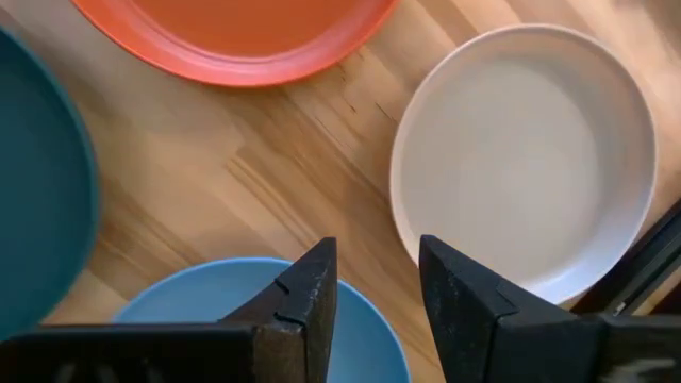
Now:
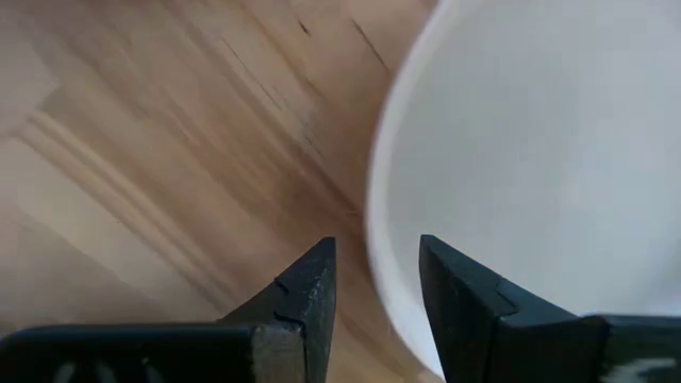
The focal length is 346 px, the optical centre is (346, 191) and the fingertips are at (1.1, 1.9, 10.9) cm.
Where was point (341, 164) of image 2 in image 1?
[375, 174]
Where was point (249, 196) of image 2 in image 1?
[330, 193]
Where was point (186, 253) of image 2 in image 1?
[296, 224]
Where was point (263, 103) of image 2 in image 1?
[336, 146]
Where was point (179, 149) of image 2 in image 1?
[296, 170]
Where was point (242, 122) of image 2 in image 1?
[326, 156]
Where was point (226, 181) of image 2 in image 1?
[318, 185]
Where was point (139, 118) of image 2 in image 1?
[279, 156]
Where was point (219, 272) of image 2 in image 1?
[312, 233]
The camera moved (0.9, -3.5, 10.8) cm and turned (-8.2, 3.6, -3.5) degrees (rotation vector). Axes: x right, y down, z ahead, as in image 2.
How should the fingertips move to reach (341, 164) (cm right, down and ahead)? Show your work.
Match in image 1: (375, 174)
Lens distortion: small
Without the rotation = (375, 174) rotated by (8.2, -3.6, 3.5) degrees = (356, 125)
Disparity in y = 125 - 164 = -39 px
Pixels from centre = 125 - 191 = -66 px
Depth = (focal length * move down - pixels from centre * move ahead) / disparity = (346 * (-3.5) - (-66) * 10.8) / (-39) = (-1211 - (-712.8)) / (-39) = -498.2 / (-39) = 12.8 cm
Right of the camera = (x - centre x) * depth / focal length = (341 - 346) * 12.8 / 346 = -0.2 cm
Down from the camera = (y - centre y) * depth / focal length = (164 - 191) * 12.8 / 346 = -1.0 cm
Offset = (right, down, depth) - fingertips = (-0.2, -1.0, 12.8) - (1.1, 1.9, 10.9) = (-1.3, -2.9, 1.9) cm
Between the fingers? no
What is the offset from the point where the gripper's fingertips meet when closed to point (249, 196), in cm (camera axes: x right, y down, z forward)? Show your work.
Match in image 1: (330, 193)
Lens distortion: small
Without the rotation = (330, 193) rotated by (8.2, -3.6, 3.5) degrees = (309, 141)
Disparity in x = 309 - 249 = 60 px
Pixels from centre = 309 - 346 = -37 px
Depth = (focal length * move right - pixels from centre * move ahead) / disparity = (346 * 0.9 - (-37) * 10.8) / 60 = (311.4 - (-399.6)) / 60 = 711 / 60 = 11.8 cm
Right of the camera = (x - centre x) * depth / focal length = (249 - 346) * 11.8 / 346 = -3.3 cm
Down from the camera = (y - centre y) * depth / focal length = (196 - 191) * 11.8 / 346 = 0.2 cm
Offset = (right, down, depth) - fingertips = (-3.3, 0.2, 11.8) - (1.1, 1.9, 10.9) = (-4.4, -1.7, 0.9) cm
Between the fingers? maybe
